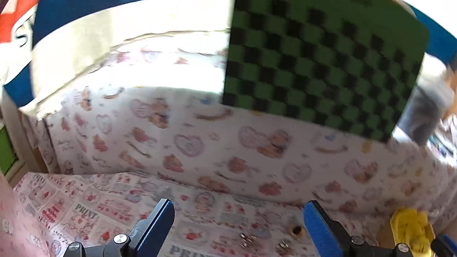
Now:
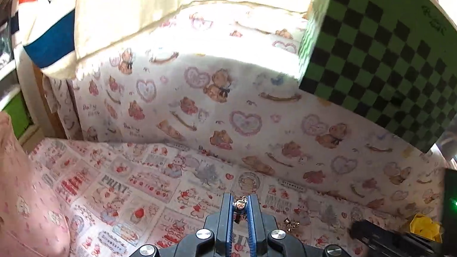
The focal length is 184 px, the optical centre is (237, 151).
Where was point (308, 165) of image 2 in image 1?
[259, 178]
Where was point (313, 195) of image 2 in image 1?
[272, 208]
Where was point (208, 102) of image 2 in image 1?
[154, 130]
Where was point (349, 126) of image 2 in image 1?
[289, 132]
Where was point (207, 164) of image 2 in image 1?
[165, 187]
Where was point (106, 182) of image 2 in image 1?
[79, 210]
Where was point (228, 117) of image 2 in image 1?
[173, 141]
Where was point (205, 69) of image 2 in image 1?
[144, 99]
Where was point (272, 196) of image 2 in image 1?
[227, 213]
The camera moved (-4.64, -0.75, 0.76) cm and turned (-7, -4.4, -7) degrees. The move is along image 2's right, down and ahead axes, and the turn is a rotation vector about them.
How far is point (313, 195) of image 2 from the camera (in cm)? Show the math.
Match in image 1: (272, 208)
Lens distortion: too large to triangulate
Estimated depth ~ 23.4 cm
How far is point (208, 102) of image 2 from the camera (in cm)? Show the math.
Match in image 1: (154, 130)
Lens distortion: too large to triangulate
Estimated depth ~ 19.6 cm
